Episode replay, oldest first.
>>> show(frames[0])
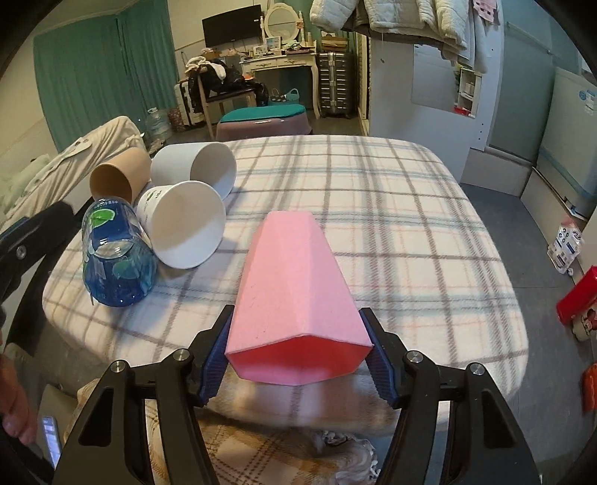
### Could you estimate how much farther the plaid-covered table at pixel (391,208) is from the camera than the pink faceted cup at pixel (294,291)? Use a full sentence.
The front-to-back separation from the pink faceted cup at pixel (294,291) back to the plaid-covered table at pixel (391,208) is 5.1 inches.

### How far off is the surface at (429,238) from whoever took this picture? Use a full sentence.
The surface at (429,238) has a depth from the camera of 7.4 inches.

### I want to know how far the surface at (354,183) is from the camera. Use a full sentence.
The surface at (354,183) sits 10.1 inches from the camera.

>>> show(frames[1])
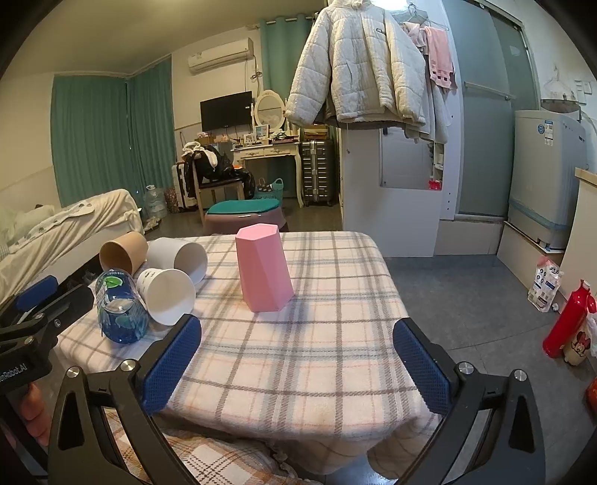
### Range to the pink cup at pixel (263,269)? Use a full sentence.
From the viewpoint of this photo, the pink cup at pixel (263,269) is 10.2 inches away.

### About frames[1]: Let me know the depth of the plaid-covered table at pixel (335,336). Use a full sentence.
Looking through the camera, the plaid-covered table at pixel (335,336) is about 9.3 inches away.

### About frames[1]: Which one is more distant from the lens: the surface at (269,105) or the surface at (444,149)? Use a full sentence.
Between the surface at (269,105) and the surface at (444,149), the one lying at greater depth is the surface at (269,105).

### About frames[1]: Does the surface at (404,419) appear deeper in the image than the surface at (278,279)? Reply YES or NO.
NO

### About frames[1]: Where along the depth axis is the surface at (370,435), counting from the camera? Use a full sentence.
As far as I can tell, the surface at (370,435) is 5.4 inches from the camera.

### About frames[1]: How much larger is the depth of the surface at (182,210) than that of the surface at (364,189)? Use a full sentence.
The range offset of the surface at (182,210) beyond the surface at (364,189) is 62.6 inches.

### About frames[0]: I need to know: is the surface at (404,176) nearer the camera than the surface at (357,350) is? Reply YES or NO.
NO

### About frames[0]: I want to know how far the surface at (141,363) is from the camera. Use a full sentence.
The camera sees the surface at (141,363) at a depth of 5.1 inches.

